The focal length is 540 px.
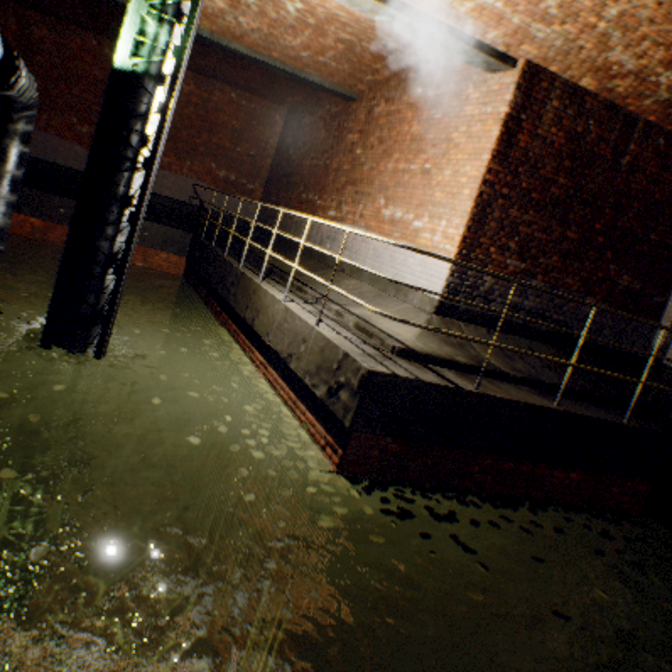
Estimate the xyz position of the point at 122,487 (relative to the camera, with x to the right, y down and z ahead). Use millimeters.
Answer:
(-4251, 2946, 10536)

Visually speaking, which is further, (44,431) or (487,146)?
(487,146)

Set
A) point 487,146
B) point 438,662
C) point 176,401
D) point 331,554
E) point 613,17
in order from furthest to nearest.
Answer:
point 176,401 > point 487,146 > point 438,662 > point 613,17 > point 331,554

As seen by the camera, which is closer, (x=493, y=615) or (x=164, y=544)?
(x=493, y=615)

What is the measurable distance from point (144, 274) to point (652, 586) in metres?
12.0

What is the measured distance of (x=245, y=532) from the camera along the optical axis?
772 cm

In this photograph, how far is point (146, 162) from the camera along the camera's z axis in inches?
237

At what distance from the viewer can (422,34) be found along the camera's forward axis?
25.0ft

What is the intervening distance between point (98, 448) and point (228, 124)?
10142mm

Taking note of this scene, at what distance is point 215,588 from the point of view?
8.20m

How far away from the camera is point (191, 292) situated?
43.4ft

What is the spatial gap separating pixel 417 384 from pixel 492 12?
5.01 meters

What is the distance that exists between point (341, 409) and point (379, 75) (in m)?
8.31

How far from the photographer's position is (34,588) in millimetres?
7148

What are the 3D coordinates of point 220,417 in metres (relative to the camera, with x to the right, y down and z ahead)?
(-2.08, 1.41, 9.54)

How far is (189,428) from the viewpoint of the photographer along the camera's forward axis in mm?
10986

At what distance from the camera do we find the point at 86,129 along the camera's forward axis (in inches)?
557

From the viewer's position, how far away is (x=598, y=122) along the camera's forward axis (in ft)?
29.4

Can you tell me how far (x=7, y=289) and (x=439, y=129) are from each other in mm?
10939

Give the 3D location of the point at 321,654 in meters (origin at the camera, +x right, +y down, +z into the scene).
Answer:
(-0.23, 3.64, 6.77)

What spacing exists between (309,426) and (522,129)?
5.53m

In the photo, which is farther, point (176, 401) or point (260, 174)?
point (260, 174)

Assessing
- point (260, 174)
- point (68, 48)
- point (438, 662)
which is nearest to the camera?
point (438, 662)
